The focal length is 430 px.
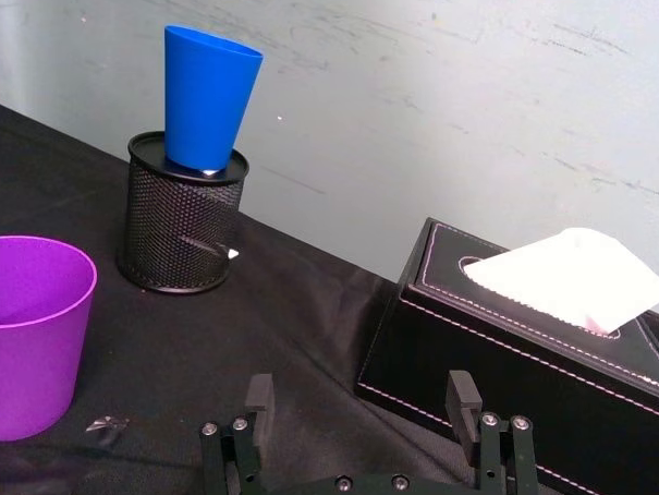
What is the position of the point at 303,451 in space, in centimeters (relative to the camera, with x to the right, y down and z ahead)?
(-1.5, 11.6, 24.2)

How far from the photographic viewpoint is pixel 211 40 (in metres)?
0.303

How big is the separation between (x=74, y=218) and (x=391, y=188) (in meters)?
0.450

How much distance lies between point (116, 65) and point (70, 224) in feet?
1.783

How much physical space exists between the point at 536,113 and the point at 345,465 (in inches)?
20.38

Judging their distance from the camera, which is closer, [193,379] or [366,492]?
[366,492]

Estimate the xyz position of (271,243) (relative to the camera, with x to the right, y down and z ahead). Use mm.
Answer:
(-58, -4, 432)

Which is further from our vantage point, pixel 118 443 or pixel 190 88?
pixel 190 88

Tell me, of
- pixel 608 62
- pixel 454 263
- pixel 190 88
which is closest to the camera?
pixel 190 88

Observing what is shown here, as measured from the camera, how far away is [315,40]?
24.99 inches

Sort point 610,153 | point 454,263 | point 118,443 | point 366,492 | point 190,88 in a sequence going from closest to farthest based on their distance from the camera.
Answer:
point 366,492 → point 118,443 → point 190,88 → point 454,263 → point 610,153

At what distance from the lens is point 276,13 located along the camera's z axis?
0.640 metres

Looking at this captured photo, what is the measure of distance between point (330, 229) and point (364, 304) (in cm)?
36.8

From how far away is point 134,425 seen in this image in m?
0.226

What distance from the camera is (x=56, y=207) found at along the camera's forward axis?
373mm

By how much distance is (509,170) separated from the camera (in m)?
0.608

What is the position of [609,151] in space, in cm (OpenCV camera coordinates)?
(36.5, -12.6, 55.4)

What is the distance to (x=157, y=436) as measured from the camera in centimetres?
22.4

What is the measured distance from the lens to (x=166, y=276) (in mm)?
315

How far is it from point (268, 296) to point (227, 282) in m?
0.036

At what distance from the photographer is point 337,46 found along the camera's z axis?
627 mm

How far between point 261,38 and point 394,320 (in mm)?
562

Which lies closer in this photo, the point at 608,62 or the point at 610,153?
the point at 608,62
